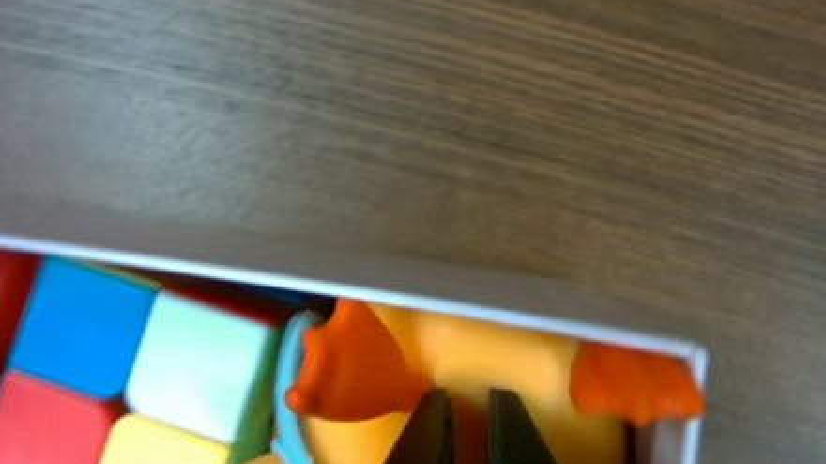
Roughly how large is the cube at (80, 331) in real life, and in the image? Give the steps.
Actual span ≈ 2.4 cm
Edges: (62, 386), (101, 270)
Apparent span = sqrt((101 - 62)^2 + (386 - 270)^2) = 122 px
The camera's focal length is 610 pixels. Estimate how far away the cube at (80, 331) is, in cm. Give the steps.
Distance from the camera = focal length * actual span / apparent span = 610 * 2.4 / 122 = 12.0 cm
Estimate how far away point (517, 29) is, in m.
0.17
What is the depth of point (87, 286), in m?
0.12
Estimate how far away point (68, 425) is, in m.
0.12
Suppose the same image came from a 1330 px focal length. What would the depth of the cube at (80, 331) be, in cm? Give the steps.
Distance from the camera = focal length * actual span / apparent span = 1330 * 2.4 / 122 = 26.2 cm
